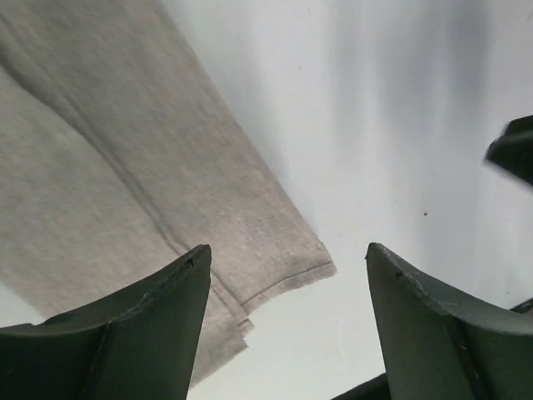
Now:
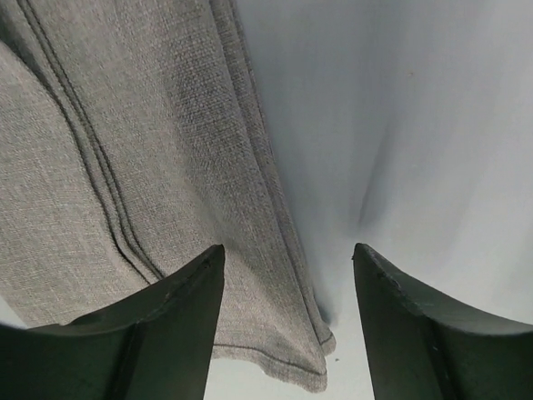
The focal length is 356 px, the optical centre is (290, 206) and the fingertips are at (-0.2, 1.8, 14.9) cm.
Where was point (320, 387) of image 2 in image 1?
[334, 270]
